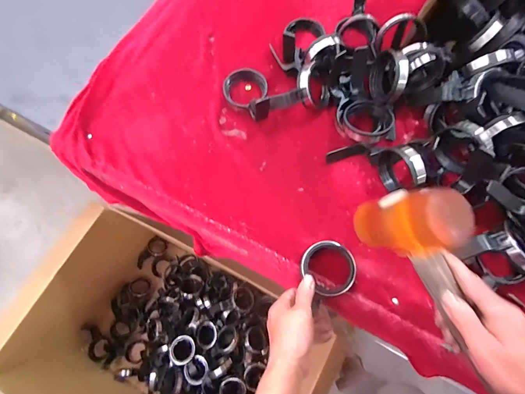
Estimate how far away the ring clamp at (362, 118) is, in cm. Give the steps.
Opposite edges: (336, 121), (395, 121)
Actual size ≈ 9.1 cm
Apparent size = 395 − 336 = 59 px
Focal length ≈ 300 px
Distance = focal length × actual size / apparent size = 300 × 9.1 / 59 = 46.3 cm
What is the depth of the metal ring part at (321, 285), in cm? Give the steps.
Opposite edges: (328, 240), (328, 297)
Actual size ≈ 7.8 cm
Apparent size = 297 − 240 = 57 px
Distance = focal length × actual size / apparent size = 300 × 7.8 / 57 = 41.1 cm
